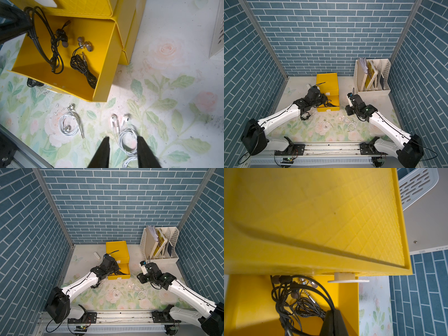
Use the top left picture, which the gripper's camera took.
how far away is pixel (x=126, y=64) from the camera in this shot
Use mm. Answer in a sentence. Measured from the camera, pixel (x=126, y=64) is 265mm away.
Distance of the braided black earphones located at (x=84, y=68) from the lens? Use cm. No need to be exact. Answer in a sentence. The depth of the braided black earphones located at (x=84, y=68) is 20cm.
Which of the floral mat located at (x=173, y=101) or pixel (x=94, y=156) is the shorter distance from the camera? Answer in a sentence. The floral mat located at (x=173, y=101) and pixel (x=94, y=156) differ in depth, and the closer of them is pixel (x=94, y=156).
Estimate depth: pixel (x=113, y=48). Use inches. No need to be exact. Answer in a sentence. Measured from the camera, pixel (x=113, y=48) is 6in away.
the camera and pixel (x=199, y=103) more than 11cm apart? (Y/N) Y
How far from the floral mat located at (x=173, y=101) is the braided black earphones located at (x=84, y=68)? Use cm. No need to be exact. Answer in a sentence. Measured in 3D, the distance from the braided black earphones located at (x=84, y=68) to the floral mat located at (x=173, y=101) is 22cm.
